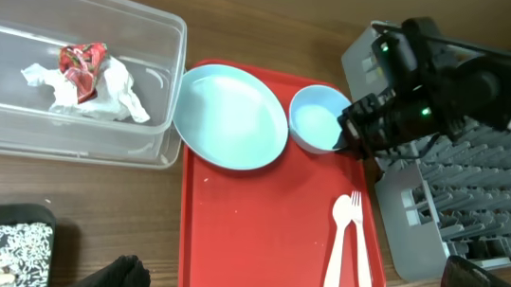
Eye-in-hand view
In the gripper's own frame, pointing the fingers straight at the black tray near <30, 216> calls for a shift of 28.5 cm to the left and 12.4 cm down.
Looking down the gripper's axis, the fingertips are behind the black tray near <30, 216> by 19.7 cm.
